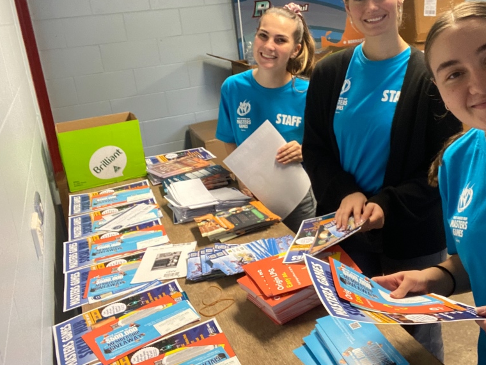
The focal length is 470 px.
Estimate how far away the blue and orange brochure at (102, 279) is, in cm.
140.5
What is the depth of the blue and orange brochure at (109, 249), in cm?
165.9
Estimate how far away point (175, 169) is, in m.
2.45
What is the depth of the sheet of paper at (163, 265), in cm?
151.7
